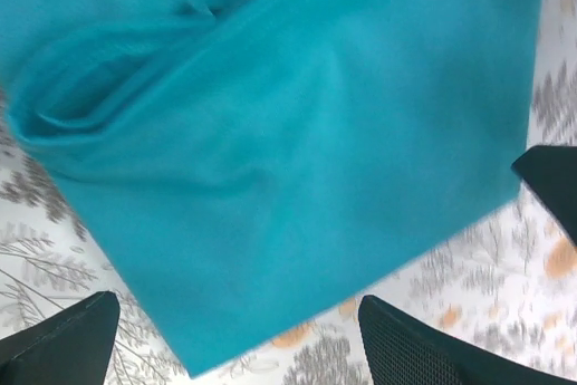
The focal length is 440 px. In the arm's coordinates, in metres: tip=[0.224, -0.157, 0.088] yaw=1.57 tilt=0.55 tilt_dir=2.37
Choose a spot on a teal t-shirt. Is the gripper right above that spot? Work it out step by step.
Teal t-shirt: at (261, 143)
Going straight down, the gripper lands at: (185, 233)
Gap right in the picture ≈ 0.036 m
Gap up in the picture ≈ 0.038 m
Picture right, in the arm's axes = (cos(yaw), sin(yaw)) = (cos(1.57), sin(1.57)) = (0.001, 1.000)
Picture up, in the arm's axes = (-sin(yaw), cos(yaw)) = (-1.000, 0.001)
Move = gap right × picture right + gap up × picture up = 0.036 × (0.001, 1.000) + 0.038 × (-1.000, 0.001) = (-0.038, 0.036) m
Target = tip + move = (0.224, -0.157) + (-0.038, 0.036) = (0.186, -0.121) m
Distance to move = √((-0.038)² + 0.036²) = 0.052 m
Lined up (within 0.02 m)? 0.052 ≥ 0.02, so no
